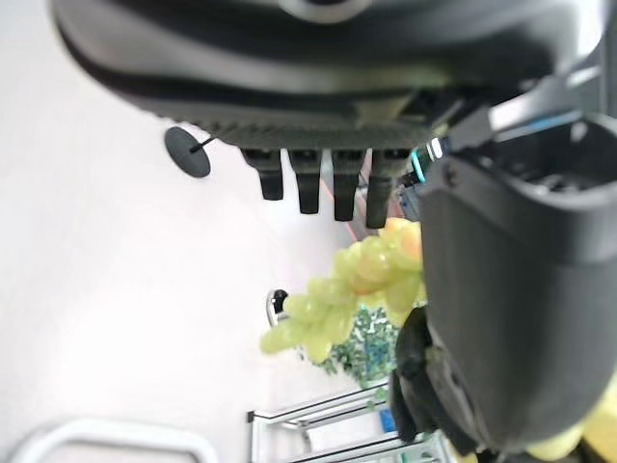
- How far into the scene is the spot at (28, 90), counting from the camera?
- about 78.8 cm
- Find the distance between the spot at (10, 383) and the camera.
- about 55.6 cm
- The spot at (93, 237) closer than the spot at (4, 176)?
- nope
